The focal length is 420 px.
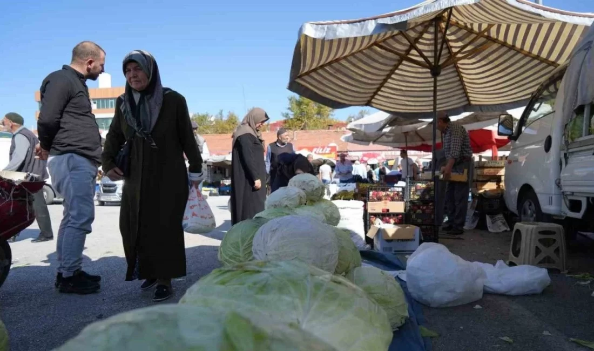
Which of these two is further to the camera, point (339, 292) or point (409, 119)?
point (409, 119)

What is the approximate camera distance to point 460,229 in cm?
736

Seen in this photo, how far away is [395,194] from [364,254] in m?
1.85

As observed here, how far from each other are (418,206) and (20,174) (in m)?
5.09

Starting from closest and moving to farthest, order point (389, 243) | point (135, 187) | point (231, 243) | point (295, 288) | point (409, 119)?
point (295, 288), point (231, 243), point (135, 187), point (389, 243), point (409, 119)

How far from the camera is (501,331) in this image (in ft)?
9.75

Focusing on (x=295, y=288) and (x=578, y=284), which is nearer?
(x=295, y=288)

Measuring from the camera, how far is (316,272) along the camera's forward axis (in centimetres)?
123

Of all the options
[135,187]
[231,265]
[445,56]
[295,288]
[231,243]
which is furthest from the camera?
[445,56]

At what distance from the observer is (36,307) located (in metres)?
3.49

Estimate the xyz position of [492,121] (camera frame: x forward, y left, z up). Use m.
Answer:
(10.96, -5.15, 1.41)

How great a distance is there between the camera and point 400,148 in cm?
1656

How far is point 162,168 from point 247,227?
1.25 metres

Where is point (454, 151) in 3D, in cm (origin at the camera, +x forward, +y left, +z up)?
(687, -259, 40)

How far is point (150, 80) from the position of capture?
353 cm

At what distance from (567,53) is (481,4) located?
2427 mm

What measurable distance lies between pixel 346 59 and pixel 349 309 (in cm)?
612

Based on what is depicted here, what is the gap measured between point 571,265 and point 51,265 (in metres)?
6.28

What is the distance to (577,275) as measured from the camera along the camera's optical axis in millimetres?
4426

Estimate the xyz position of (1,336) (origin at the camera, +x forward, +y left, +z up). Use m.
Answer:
(1.27, 0.90, -0.49)

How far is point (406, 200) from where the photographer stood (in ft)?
21.0

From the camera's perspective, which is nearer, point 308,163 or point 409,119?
point 308,163

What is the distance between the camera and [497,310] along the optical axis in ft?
11.2
